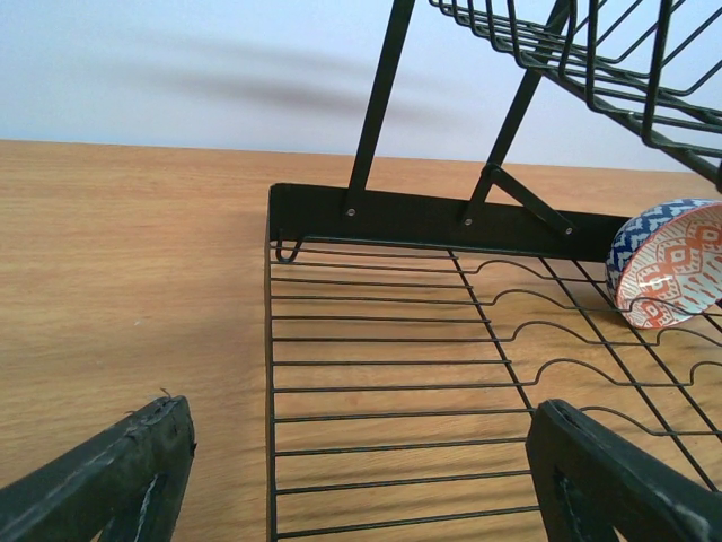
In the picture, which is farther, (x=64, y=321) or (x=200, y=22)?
(x=200, y=22)

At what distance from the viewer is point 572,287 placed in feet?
1.315

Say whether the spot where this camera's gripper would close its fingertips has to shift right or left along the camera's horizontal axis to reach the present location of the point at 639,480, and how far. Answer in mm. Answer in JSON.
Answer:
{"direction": "right", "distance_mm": 38}

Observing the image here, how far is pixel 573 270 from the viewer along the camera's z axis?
425mm

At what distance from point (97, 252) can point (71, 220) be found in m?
0.045

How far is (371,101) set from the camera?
0.283m

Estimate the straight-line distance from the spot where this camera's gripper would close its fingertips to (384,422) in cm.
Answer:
17.1

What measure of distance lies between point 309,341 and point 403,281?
0.342ft

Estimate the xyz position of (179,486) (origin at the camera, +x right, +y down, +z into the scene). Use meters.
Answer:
(-0.036, 0.045, 0.090)

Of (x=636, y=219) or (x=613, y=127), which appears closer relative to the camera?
(x=636, y=219)

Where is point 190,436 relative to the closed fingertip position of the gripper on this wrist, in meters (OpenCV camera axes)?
(-0.037, 0.003, 0.000)

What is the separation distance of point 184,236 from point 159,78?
0.569 ft

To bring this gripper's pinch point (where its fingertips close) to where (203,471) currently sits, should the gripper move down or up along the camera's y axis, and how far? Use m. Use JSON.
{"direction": "down", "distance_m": 0.066}

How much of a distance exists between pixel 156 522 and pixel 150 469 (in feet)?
0.037

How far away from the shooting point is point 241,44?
414mm

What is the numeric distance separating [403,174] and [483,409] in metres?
0.312

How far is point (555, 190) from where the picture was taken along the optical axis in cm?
57.4

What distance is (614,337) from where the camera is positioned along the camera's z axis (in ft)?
1.177

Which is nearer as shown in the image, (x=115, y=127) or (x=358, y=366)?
(x=358, y=366)

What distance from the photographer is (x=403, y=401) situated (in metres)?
0.270

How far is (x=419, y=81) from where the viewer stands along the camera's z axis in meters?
0.494

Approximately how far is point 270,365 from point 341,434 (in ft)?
0.182

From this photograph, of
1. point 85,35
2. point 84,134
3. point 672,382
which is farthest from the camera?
point 84,134

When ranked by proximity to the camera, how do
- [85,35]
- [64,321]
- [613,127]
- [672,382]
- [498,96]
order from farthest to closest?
[613,127] > [498,96] > [85,35] > [672,382] > [64,321]

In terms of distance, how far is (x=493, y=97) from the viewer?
536 mm

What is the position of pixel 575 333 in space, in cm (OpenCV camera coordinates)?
(17.6, 5.3, 35.3)

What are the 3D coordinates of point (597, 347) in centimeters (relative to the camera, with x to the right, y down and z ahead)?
(18.9, 6.3, 34.5)
